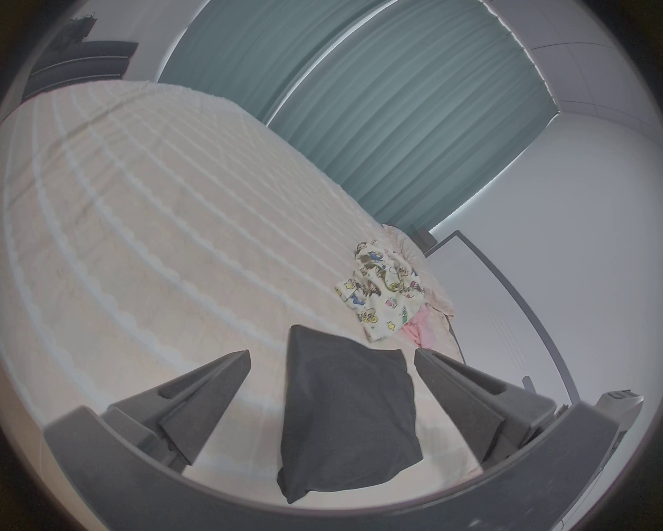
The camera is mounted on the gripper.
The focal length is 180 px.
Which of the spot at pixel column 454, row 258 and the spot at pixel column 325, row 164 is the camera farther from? spot at pixel column 325, row 164
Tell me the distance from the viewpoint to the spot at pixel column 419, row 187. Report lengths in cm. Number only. 145
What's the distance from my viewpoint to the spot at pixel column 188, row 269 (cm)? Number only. 20
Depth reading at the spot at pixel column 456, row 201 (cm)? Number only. 148
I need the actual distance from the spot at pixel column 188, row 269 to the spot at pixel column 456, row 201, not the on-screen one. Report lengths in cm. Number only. 202
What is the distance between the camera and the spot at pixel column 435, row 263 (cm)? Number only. 130
